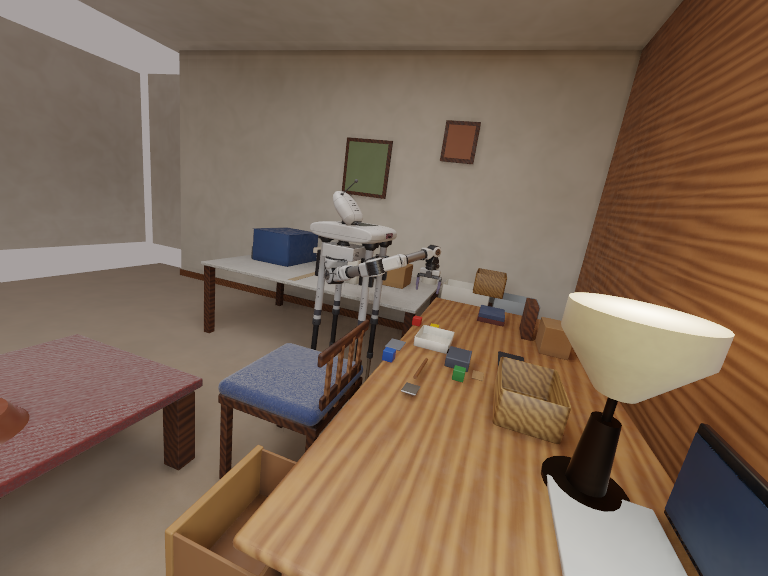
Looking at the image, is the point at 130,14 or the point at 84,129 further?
the point at 84,129

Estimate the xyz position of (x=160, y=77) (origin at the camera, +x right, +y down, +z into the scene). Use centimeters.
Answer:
(-414.1, -390.0, 622.0)

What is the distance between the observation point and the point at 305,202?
13.709 ft

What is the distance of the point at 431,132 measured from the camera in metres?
3.55

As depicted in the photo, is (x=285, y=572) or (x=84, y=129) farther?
(x=84, y=129)

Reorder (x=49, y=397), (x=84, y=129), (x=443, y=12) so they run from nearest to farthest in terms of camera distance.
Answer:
1. (x=49, y=397)
2. (x=443, y=12)
3. (x=84, y=129)

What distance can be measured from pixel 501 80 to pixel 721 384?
3.14m

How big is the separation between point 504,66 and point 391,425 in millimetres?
3534

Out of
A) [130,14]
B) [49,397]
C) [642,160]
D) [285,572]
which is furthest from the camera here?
[130,14]

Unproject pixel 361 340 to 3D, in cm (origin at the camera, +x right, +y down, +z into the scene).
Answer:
(-11.7, 27.2, 174.0)

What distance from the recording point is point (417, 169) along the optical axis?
12.031 ft

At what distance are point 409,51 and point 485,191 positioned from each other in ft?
5.40

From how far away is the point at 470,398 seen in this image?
1.31 meters

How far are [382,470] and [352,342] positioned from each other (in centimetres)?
77.1

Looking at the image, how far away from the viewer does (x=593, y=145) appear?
122.61 inches

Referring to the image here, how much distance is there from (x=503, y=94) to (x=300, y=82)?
228.9 cm

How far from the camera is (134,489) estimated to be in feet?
5.10

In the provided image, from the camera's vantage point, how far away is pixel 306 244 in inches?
141.10

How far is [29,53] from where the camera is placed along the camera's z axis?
4.92 metres

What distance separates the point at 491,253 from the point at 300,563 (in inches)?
131.37

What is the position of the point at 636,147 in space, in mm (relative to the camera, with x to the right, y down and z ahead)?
(1892, -1053, 2516)

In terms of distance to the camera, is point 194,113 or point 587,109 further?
point 194,113

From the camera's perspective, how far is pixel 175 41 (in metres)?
4.09
